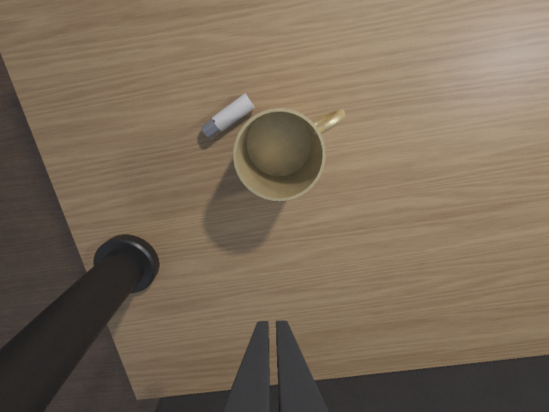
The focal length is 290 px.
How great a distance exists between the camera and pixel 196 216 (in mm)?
426

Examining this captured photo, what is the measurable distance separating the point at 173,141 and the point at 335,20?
9.85 inches

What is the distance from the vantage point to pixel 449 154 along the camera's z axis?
39.6 cm

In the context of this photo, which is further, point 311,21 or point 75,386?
point 75,386

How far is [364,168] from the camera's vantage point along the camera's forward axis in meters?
0.403

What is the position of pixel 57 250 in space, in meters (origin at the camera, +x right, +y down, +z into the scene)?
(-1.058, 0.216, 1.441)

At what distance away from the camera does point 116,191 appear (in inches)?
16.37

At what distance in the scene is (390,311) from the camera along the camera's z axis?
0.473 meters

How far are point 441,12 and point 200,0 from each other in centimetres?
28.2

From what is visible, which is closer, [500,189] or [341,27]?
[341,27]

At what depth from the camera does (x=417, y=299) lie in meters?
0.466

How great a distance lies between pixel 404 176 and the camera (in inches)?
15.96

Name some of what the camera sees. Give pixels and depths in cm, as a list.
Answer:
- battery [227, 117]: 36.3 cm
- mug [282, 152]: 39.3 cm

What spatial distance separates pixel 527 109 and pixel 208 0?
16.52 inches

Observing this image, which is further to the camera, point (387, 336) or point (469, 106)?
point (387, 336)

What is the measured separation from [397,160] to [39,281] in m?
1.802

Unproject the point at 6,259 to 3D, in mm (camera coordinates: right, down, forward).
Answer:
(-1326, 265, 1459)

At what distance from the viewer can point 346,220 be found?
0.426 meters
